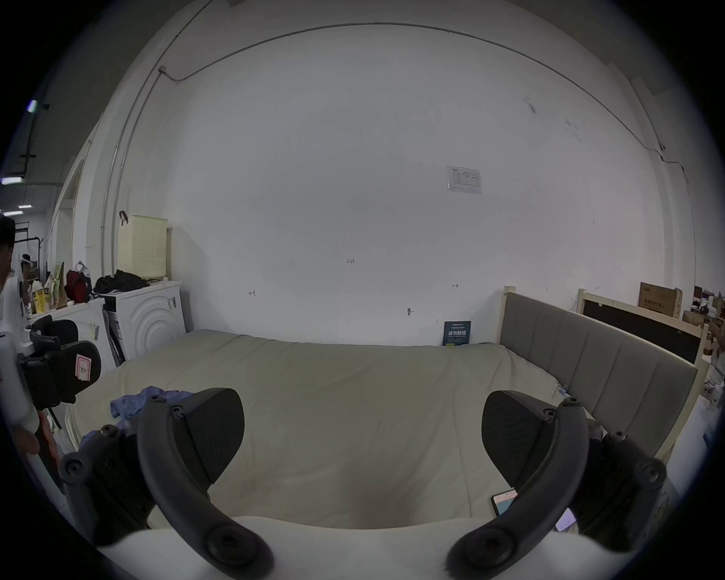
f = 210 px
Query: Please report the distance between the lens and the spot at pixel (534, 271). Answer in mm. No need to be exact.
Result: Around 1112 millimeters
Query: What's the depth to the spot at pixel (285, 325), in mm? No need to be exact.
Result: Around 1273 millimeters
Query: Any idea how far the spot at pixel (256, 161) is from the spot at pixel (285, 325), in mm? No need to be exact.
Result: Around 1098 millimeters
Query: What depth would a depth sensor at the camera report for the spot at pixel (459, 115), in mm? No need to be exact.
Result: Around 996 millimeters
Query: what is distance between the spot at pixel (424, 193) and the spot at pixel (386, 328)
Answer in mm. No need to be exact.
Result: Around 807 millimeters
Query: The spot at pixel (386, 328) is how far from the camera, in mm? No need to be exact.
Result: Around 1233 millimeters
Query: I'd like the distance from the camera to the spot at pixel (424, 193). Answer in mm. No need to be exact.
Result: Around 1104 millimeters
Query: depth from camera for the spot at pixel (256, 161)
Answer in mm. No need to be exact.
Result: Around 1143 millimeters
